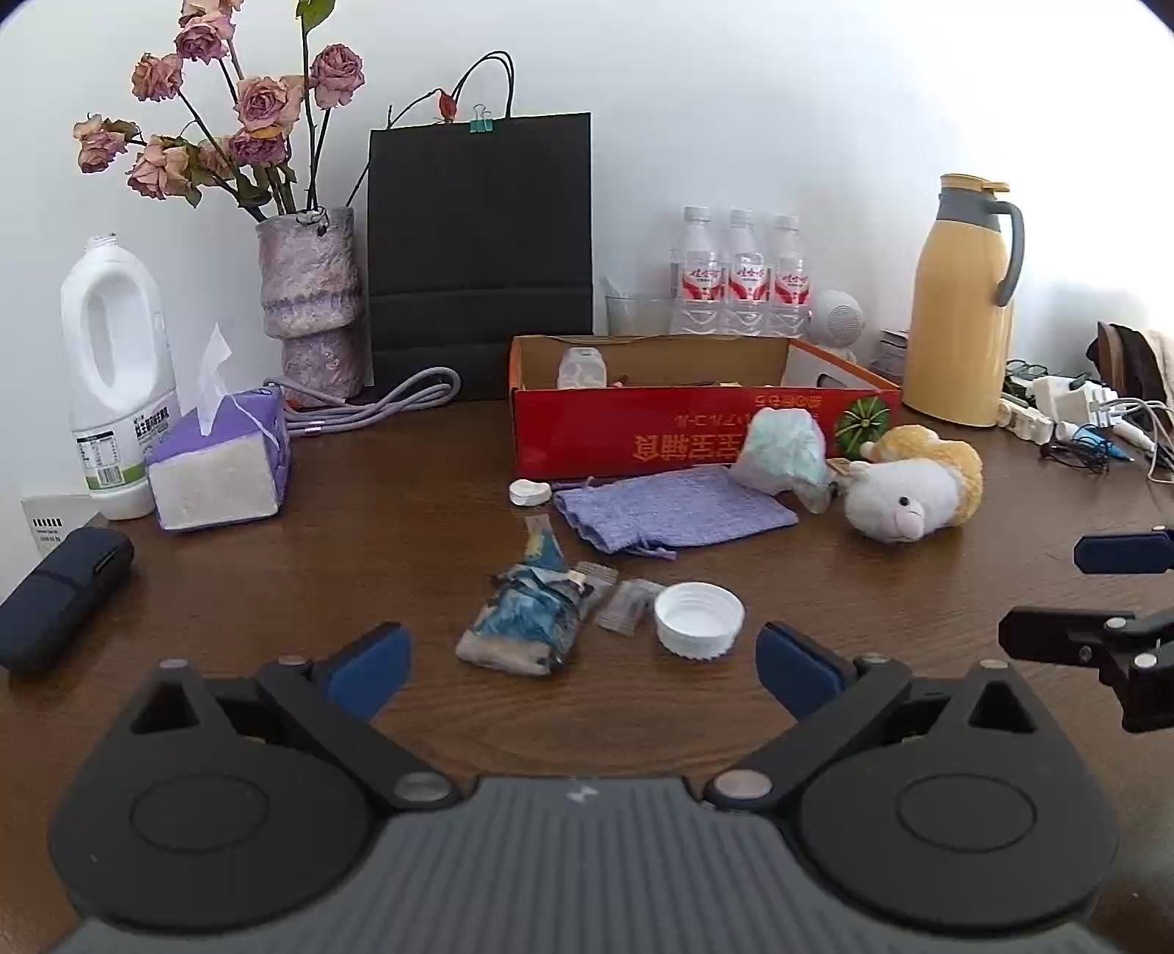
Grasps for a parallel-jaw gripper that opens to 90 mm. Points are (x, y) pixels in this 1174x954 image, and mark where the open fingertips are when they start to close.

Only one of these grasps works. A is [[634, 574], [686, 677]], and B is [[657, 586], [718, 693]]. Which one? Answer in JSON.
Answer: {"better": "B", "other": "blocked"}

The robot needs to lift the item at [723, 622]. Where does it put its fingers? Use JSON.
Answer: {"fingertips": [[630, 622], [760, 639]]}

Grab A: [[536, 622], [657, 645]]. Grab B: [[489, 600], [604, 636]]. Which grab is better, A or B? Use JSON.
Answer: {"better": "B", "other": "finger_hits_object"}

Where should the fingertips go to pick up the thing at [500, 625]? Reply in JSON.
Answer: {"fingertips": [[464, 606], [610, 649]]}

